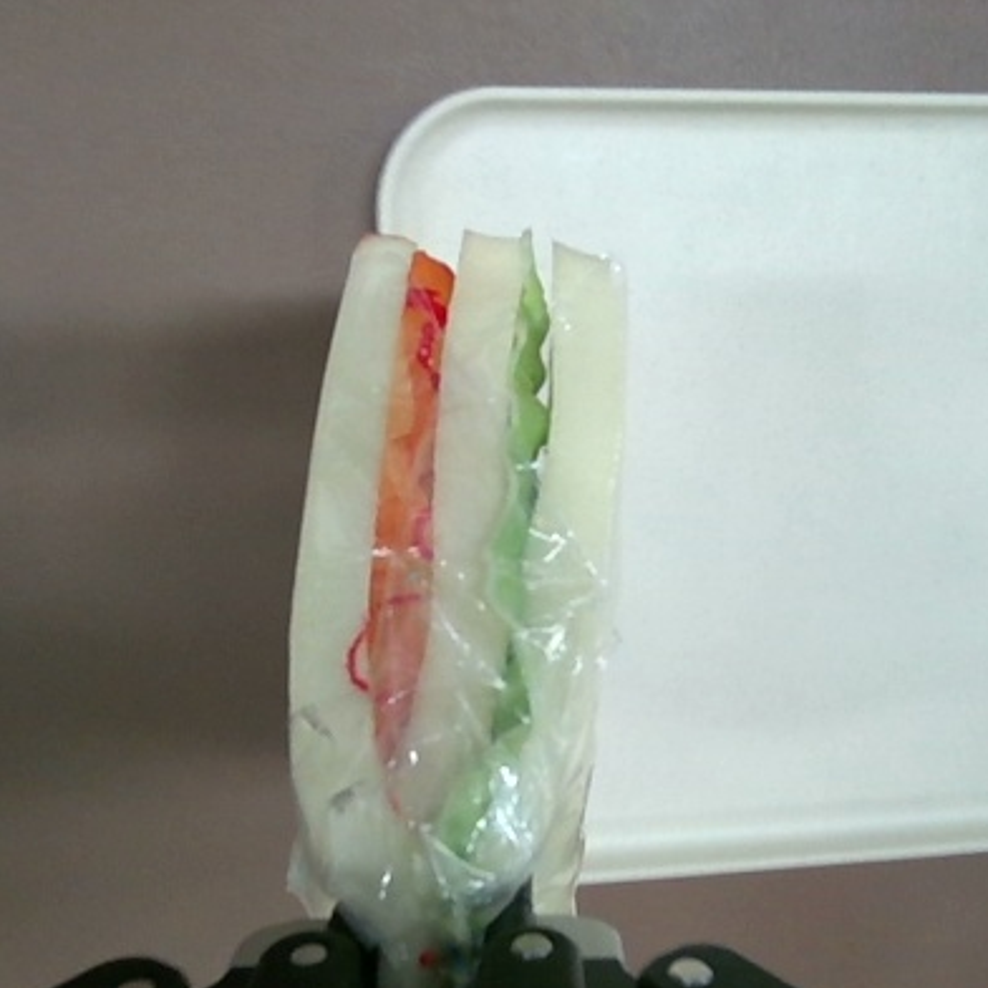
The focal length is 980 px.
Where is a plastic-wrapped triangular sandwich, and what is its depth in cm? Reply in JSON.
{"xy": [457, 596], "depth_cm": 13.2}
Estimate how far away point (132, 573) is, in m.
0.32
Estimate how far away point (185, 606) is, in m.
0.32
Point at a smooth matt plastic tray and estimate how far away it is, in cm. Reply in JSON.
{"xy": [966, 465], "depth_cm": 33.6}
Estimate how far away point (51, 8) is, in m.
0.26
